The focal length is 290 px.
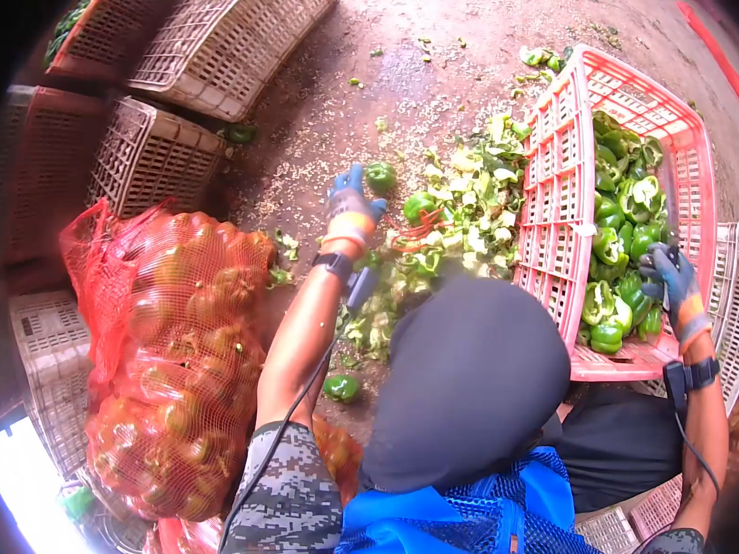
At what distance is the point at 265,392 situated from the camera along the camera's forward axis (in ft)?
1.030

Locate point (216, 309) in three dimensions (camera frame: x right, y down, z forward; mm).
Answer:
(-280, 55, 465)

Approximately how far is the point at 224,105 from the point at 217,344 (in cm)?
56.2

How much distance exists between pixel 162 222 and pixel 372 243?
452mm

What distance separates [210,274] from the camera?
0.471 metres

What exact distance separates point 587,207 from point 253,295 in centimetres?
58.9

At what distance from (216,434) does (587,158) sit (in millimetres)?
694

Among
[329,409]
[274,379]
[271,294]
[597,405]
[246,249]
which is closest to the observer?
[274,379]

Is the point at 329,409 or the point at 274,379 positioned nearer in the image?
the point at 274,379

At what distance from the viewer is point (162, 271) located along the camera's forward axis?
41.2 centimetres

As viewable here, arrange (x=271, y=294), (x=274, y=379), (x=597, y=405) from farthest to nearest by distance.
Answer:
(x=271, y=294), (x=597, y=405), (x=274, y=379)

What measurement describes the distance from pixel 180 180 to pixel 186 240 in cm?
24.5

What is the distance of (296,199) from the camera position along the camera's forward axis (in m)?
0.631

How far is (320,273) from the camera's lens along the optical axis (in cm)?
39.9

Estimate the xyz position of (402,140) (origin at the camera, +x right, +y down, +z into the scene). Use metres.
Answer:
(0.067, -0.298, 0.567)

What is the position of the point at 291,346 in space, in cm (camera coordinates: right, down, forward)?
(-9.7, 8.5, 33.6)

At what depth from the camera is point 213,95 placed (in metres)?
0.486

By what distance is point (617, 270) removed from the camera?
0.335 m

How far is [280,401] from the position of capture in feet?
0.994

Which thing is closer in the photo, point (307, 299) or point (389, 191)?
point (307, 299)

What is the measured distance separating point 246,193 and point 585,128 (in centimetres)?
70.9

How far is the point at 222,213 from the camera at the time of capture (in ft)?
2.199

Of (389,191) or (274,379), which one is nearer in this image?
(274,379)
